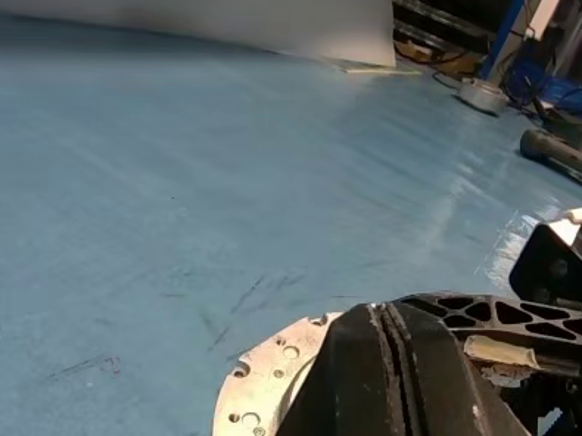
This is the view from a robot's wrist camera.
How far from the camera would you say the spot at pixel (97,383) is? ~20.1 cm
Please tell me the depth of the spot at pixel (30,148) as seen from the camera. ~34.5 cm
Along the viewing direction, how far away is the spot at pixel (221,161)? ~42.3 cm
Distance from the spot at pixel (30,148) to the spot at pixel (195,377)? ~19.6 cm
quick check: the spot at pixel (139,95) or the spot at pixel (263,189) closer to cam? The spot at pixel (263,189)
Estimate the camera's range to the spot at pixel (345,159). ~52.2 cm
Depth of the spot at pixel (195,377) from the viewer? ~21.9 cm
